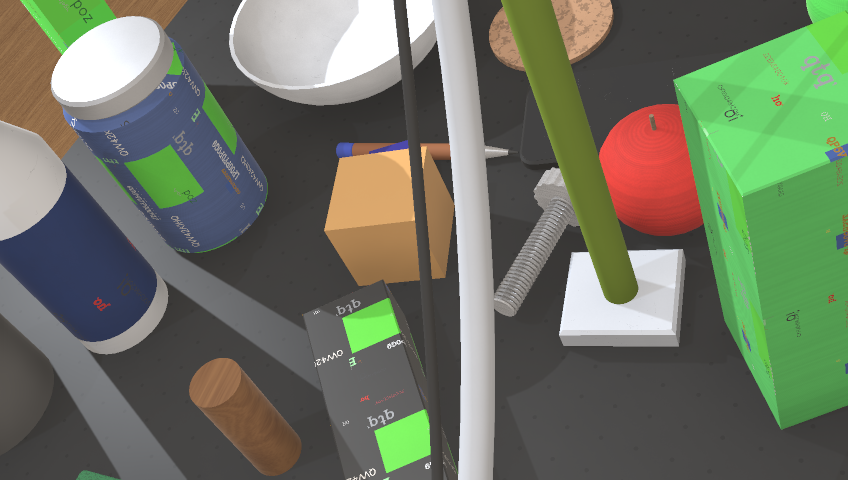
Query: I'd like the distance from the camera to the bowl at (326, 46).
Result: 82.9 cm
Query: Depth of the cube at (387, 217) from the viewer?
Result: 63.1 cm
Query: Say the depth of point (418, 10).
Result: 81.1 cm
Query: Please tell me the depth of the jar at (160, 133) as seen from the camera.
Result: 65.7 cm
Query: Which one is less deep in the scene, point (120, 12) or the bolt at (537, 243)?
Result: the bolt at (537, 243)
